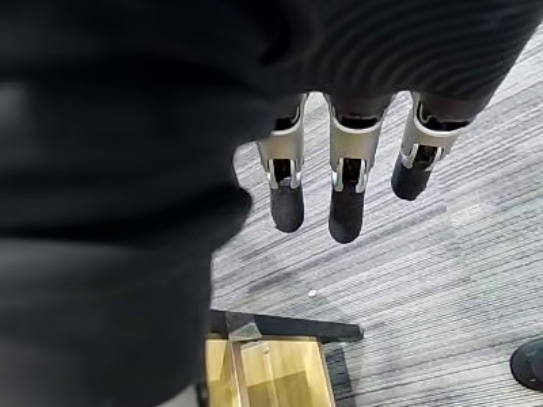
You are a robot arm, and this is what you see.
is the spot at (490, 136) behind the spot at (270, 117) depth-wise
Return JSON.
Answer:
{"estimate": true}
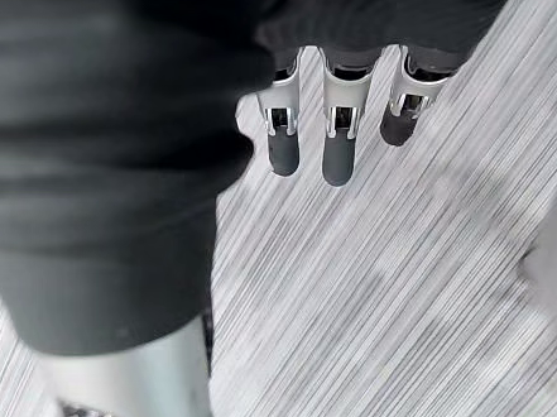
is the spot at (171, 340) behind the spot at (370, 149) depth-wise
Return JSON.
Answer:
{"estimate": false}
